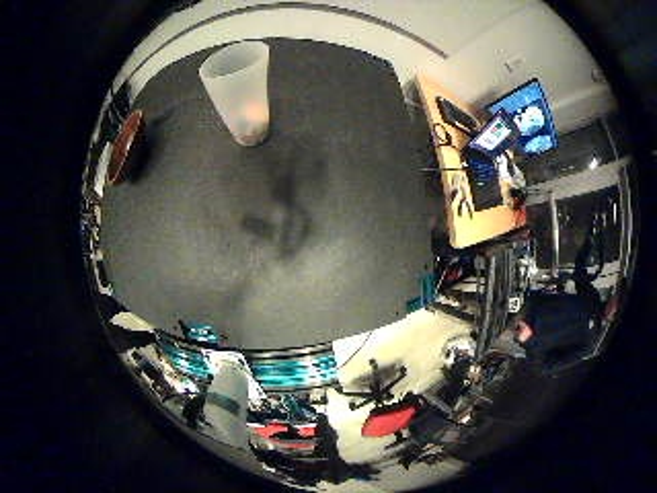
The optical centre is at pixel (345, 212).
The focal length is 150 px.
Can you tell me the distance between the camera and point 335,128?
324 mm

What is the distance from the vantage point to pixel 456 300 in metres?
1.00

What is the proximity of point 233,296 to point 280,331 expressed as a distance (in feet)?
0.35

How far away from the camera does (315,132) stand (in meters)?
0.31

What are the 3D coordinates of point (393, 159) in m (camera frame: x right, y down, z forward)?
(0.099, -0.118, 0.366)

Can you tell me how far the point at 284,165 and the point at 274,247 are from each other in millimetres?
152

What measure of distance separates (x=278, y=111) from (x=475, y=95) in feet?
3.44

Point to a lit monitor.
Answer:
(526, 114)

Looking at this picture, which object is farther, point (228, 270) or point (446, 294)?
point (446, 294)

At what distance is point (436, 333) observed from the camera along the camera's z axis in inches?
50.09

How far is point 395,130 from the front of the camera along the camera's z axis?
0.39 m

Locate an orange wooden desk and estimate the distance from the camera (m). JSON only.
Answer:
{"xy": [475, 229], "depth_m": 0.469}

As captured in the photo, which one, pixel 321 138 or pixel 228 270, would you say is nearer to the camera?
pixel 228 270

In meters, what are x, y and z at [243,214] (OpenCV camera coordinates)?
(-0.192, 0.013, 0.237)

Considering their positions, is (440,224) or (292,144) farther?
(440,224)

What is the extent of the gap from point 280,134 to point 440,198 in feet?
3.55

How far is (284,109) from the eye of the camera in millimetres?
292

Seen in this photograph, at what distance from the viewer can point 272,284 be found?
23.4 centimetres

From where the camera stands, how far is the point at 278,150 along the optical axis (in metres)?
0.27
